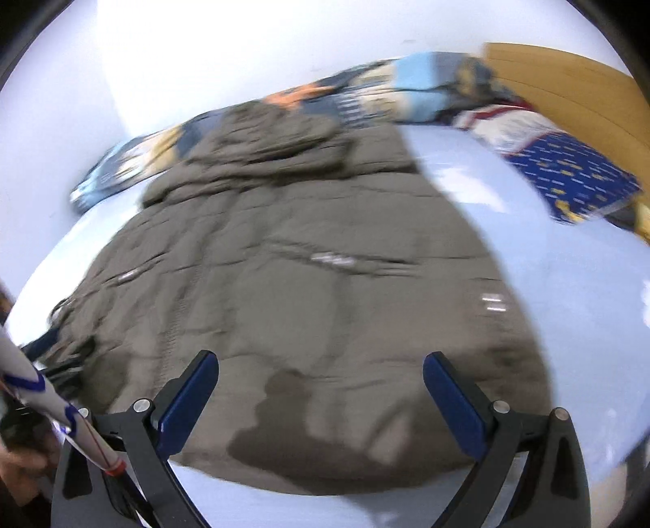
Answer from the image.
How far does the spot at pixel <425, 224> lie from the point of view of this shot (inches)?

Around 8 inches.

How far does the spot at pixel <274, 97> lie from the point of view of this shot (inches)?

Around 26 inches.

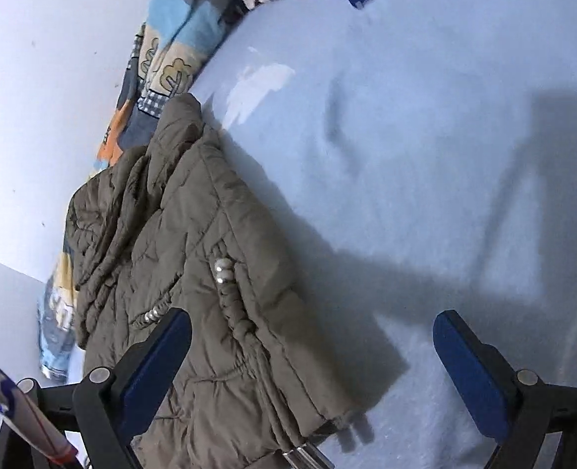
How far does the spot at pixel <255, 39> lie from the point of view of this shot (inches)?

Around 18 inches.

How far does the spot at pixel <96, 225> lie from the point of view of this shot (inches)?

Around 17 inches.

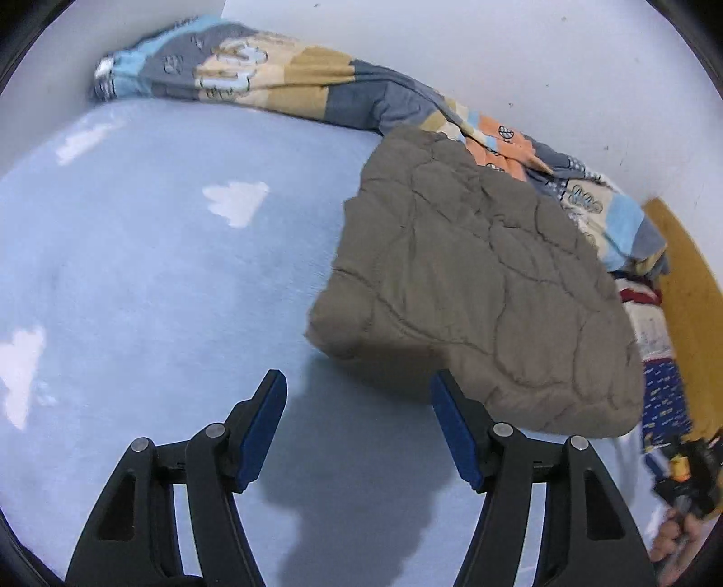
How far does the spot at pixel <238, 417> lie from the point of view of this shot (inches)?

Around 3 inches.

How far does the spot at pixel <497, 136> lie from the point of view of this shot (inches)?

Around 20 inches.

